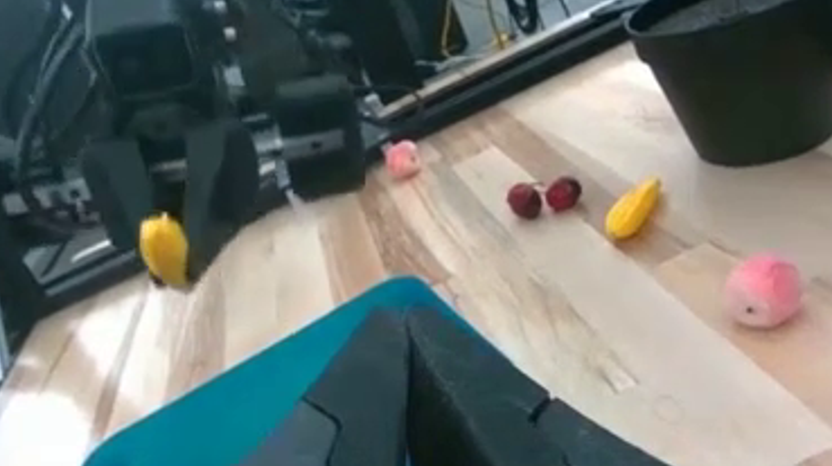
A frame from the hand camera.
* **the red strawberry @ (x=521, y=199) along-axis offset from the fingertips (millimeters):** 378
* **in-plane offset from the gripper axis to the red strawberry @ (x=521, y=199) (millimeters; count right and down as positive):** [+120, +118]
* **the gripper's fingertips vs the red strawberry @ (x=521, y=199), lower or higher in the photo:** lower
